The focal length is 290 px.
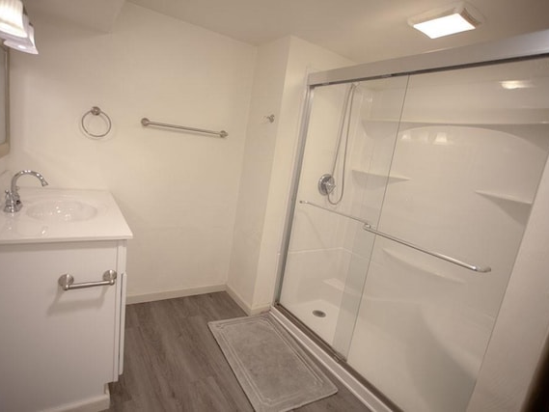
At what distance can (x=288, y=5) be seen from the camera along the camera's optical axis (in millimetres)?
1567

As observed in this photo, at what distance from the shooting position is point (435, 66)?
1.45 meters

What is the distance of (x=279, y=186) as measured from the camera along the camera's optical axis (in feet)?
7.20

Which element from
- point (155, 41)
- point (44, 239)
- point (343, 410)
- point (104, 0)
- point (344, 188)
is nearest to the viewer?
point (44, 239)

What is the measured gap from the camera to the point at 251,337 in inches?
80.8

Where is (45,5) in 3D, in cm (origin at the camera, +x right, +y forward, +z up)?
(-116, 144, 102)

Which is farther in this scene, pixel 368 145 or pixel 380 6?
pixel 368 145

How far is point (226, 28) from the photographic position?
2.00 meters

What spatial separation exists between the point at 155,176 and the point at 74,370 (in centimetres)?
128

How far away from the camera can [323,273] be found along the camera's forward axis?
2514 mm

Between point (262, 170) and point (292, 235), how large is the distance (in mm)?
586

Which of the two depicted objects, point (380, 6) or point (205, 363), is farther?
point (205, 363)

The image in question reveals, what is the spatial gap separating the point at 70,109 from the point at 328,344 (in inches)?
88.5

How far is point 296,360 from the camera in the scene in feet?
6.21

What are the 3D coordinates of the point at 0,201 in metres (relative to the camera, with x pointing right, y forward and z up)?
(-1.32, 1.36, 0.02)

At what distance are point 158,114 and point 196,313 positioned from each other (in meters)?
1.51

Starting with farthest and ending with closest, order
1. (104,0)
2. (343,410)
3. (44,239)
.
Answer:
(343,410)
(104,0)
(44,239)

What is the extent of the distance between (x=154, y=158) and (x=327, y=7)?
4.79 feet

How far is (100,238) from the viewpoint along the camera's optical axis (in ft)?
3.80

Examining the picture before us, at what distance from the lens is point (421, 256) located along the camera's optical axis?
7.01ft

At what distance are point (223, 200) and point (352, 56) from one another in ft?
5.01

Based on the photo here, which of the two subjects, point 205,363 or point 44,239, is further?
point 205,363

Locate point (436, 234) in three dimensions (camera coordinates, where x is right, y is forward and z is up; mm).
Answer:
(1150, 2079, -206)
